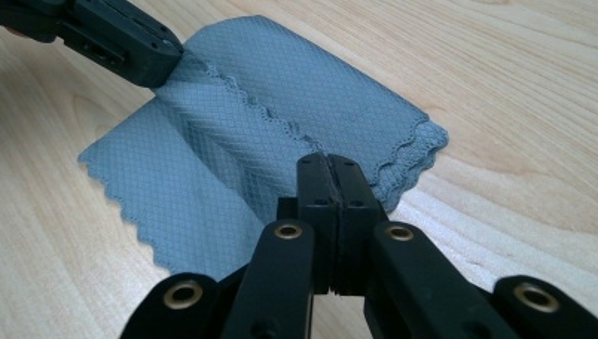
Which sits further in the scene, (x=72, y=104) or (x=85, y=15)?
(x=72, y=104)

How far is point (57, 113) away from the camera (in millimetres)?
178

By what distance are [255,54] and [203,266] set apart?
10.7 centimetres

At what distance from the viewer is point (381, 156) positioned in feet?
0.457

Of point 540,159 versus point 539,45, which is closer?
point 540,159

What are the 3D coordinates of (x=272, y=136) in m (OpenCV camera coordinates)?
(-0.010, -0.013, 0.128)

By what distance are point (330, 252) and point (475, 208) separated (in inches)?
3.45

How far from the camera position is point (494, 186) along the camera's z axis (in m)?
0.140

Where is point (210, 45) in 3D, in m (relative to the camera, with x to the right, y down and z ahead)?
(-0.042, -0.059, 0.152)

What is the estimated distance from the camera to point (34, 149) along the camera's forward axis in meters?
0.167

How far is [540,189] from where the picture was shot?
0.138m

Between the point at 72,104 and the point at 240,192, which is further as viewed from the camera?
the point at 72,104

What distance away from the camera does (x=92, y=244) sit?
0.140 metres

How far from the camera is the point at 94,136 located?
0.169 metres

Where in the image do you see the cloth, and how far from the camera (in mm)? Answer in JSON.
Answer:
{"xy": [296, 97], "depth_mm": 156}

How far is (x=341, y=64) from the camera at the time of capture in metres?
0.165

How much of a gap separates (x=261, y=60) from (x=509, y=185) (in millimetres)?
130

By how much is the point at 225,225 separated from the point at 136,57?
7.8cm
